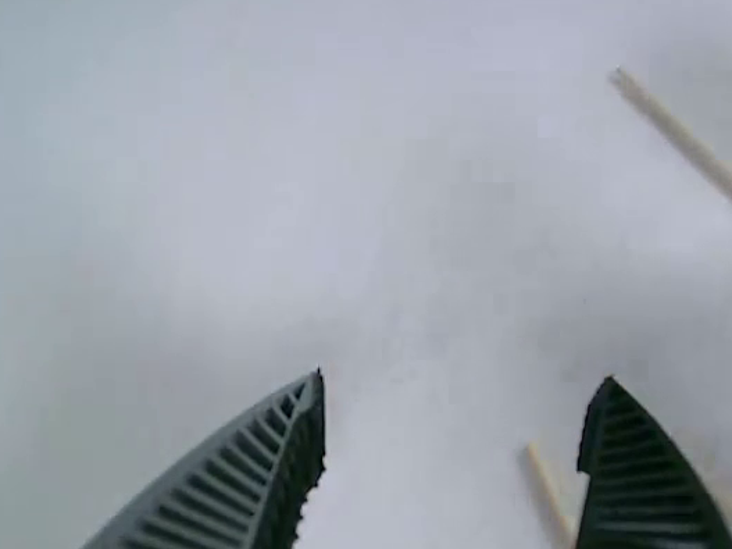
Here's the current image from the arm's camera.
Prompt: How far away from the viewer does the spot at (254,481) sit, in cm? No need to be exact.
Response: The spot at (254,481) sits 10 cm from the camera.

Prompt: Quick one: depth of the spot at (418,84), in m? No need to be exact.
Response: Relative to the camera, the spot at (418,84) sits at a depth of 0.31 m.

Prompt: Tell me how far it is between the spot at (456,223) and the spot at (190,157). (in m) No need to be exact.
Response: The distance separating the spot at (456,223) and the spot at (190,157) is roughly 0.13 m.

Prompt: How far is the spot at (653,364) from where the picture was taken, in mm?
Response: The z-distance from the camera to the spot at (653,364) is 229 mm.

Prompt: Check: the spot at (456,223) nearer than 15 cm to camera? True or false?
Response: false

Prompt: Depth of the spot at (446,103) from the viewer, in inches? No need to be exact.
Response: The z-distance from the camera to the spot at (446,103) is 12 in.

